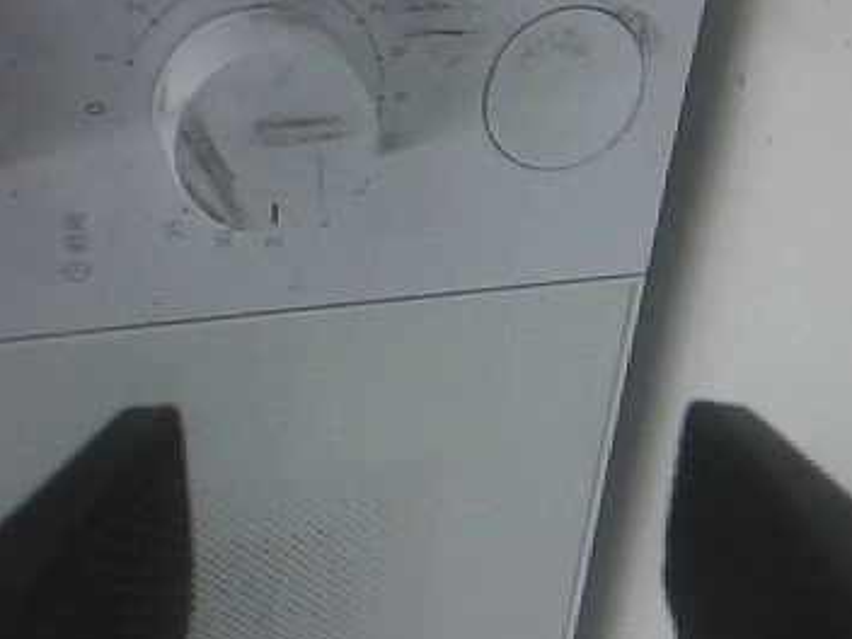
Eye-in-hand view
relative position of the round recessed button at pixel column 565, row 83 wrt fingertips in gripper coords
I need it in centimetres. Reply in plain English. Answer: To touch the round recessed button at pixel column 565, row 83, the robot must shift its gripper 3.1 centimeters to the right, 0.5 centimeters up and 13.0 centimeters forward.
